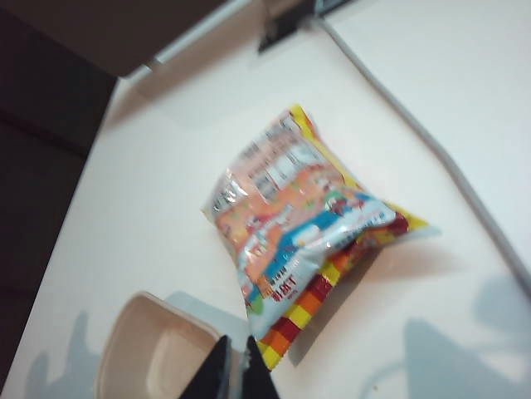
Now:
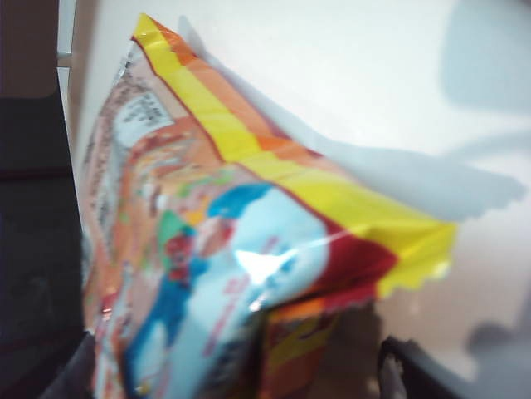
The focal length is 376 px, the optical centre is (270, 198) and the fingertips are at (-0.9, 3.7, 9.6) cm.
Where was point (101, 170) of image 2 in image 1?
[266, 164]
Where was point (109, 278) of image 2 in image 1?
[266, 208]
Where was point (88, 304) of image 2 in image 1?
[231, 218]
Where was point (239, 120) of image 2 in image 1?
[348, 176]
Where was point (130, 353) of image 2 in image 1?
[288, 234]
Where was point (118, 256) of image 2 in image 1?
[278, 201]
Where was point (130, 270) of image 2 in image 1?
[290, 207]
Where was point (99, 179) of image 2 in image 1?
[263, 167]
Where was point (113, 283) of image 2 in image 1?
[271, 210]
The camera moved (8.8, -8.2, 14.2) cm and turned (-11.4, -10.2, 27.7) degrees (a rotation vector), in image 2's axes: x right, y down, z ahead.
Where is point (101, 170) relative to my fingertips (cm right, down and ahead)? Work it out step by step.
Match in image 1: (266, 164)
Lens distortion: small
With the camera's turn undone = (266, 164) rotated by (11.4, 10.2, -27.7) degrees = (298, 78)
Parallax in x = 298 - 101 = 197 px
Pixels from centre = 298 - 270 = 28 px
Depth = (focal length * move right - pixels from centre * move ahead) / parallax = (376 * 8.8 - 28 * 14.2) / 197 = (3308.8 - 397.6) / 197 = 2911.2 / 197 = 14.8 cm
Right of the camera = (x - centre x) * depth / focal length = (101 - 270) * 14.8 / 376 = -6.7 cm
Down from the camera = (y - centre y) * depth / focal length = (170 - 198) * 14.8 / 376 = -1.1 cm
From the fingertips = (right, down, depth) - fingertips = (-6.7, -1.1, 14.8) - (-0.9, 3.7, 9.6) = (-5.8, -4.8, 5.2) cm
If I closed now, would that point be between the fingertips? no
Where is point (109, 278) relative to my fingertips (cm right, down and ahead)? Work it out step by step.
Match in image 1: (266, 208)
Lens distortion: small
With the camera's turn undone = (266, 208) rotated by (11.4, 10.2, -27.7) degrees = (319, 119)
Parallax in x = 319 - 109 = 210 px
Pixels from centre = 319 - 270 = 49 px
Depth = (focal length * move right - pixels from centre * move ahead) / parallax = (376 * 8.8 - 49 * 14.2) / 210 = (3308.8 - 695.8) / 210 = 2613 / 210 = 12.4 cm
Right of the camera = (x - centre x) * depth / focal length = (109 - 270) * 12.4 / 376 = -5.3 cm
Down from the camera = (y - centre y) * depth / focal length = (278 - 198) * 12.4 / 376 = 2.6 cm
From the fingertips = (right, down, depth) - fingertips = (-5.3, 2.6, 12.4) - (-0.9, 3.7, 9.6) = (-4.4, -1.1, 2.8) cm
If I closed now, would that point be between the fingertips? no
